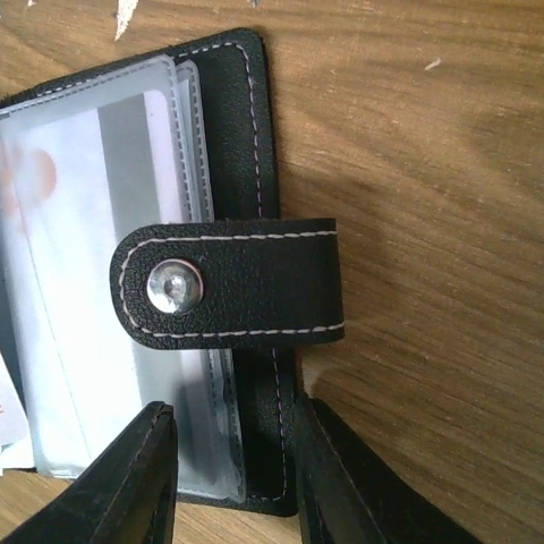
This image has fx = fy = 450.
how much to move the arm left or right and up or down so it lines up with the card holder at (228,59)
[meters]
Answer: Left 0.002 m, then up 0.071 m.
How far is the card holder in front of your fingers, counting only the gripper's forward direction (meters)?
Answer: About 0.029 m.
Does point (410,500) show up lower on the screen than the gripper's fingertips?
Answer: Yes.
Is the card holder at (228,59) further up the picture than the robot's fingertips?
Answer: Yes.
